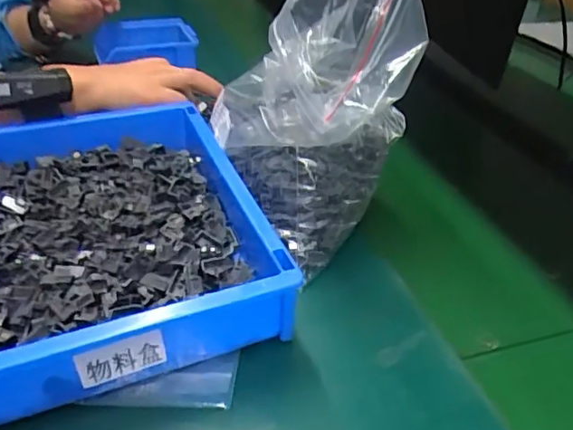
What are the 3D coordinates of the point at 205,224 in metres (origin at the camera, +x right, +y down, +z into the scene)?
(-0.067, 0.007, 0.463)

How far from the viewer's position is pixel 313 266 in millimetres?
458

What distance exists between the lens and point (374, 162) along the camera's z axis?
0.474 meters

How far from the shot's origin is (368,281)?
45.2 cm

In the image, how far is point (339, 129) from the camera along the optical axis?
437mm

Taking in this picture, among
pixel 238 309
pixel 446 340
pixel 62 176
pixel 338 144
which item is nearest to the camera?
pixel 238 309

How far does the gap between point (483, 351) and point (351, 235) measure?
14.5cm

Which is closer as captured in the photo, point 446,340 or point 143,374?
point 143,374

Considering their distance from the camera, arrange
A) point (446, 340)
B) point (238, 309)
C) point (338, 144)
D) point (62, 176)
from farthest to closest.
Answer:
point (62, 176)
point (338, 144)
point (446, 340)
point (238, 309)

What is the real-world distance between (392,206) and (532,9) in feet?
4.128

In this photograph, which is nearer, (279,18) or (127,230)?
(279,18)

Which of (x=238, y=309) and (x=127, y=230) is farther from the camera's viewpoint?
(x=127, y=230)

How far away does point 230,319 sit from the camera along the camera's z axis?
35.3 cm

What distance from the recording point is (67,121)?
21.85 inches

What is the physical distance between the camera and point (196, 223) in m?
0.467

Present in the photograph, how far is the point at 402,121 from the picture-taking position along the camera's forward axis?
48.8 centimetres

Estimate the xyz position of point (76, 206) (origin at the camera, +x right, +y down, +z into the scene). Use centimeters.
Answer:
(-18.4, -0.8, 49.6)

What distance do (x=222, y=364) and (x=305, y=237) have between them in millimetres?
126

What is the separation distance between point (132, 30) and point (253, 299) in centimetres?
62.6

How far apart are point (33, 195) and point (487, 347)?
40.7 centimetres

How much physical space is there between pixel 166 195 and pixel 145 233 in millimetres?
57

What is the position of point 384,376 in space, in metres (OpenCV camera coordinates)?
(0.067, 0.109, 0.373)

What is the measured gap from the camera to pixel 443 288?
1.469 feet
